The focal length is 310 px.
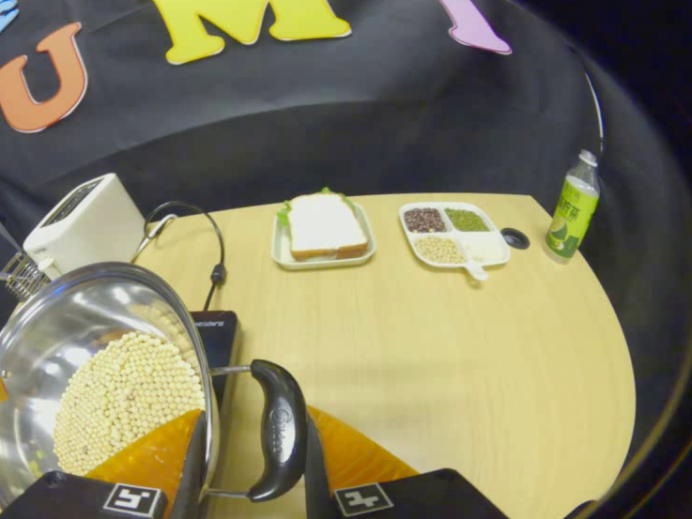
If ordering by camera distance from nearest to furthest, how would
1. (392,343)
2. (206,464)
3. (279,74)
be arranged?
(206,464) < (392,343) < (279,74)

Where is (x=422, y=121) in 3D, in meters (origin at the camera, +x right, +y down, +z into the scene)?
(0.192, -0.337, 0.590)

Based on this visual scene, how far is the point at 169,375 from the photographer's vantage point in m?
0.18

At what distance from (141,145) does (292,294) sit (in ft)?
1.61

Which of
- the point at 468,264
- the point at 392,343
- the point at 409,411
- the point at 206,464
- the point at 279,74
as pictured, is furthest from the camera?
the point at 279,74

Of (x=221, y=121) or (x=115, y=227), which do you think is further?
(x=221, y=121)

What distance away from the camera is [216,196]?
0.63m

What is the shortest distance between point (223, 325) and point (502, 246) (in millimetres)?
421

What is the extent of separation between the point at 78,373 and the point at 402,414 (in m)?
0.32

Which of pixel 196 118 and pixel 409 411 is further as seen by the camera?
pixel 196 118

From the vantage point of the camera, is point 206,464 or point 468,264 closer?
point 206,464

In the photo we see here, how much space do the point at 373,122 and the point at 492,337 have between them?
0.50 meters

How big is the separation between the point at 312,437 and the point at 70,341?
25.3 cm

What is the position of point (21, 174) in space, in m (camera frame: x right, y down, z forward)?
(-0.777, -0.305, 0.406)

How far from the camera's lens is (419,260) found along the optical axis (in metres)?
0.44

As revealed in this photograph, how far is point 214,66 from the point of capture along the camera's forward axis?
0.43m

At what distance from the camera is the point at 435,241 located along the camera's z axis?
1.473 ft

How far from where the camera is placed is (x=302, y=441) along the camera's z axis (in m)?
0.10

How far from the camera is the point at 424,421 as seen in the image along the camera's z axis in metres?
0.26

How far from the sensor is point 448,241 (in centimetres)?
44.8

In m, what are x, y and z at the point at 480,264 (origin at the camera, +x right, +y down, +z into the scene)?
(0.195, 0.002, 0.407)

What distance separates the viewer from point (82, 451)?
12.3 centimetres

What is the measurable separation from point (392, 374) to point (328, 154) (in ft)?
1.66
